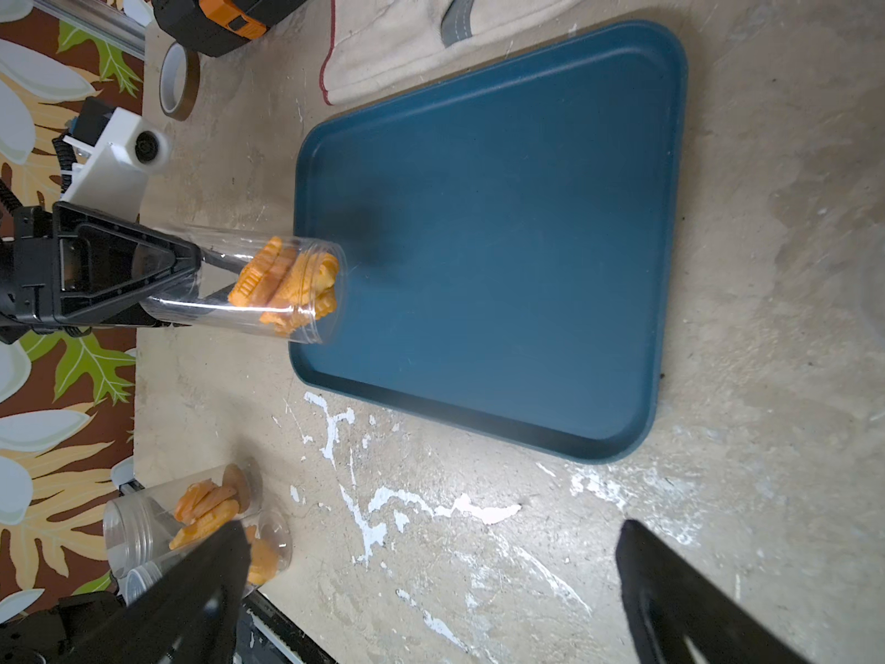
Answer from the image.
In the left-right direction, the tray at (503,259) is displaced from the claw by 4.6 centimetres right.
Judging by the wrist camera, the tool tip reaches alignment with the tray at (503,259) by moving up.
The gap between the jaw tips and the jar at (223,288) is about 19.9 centimetres.
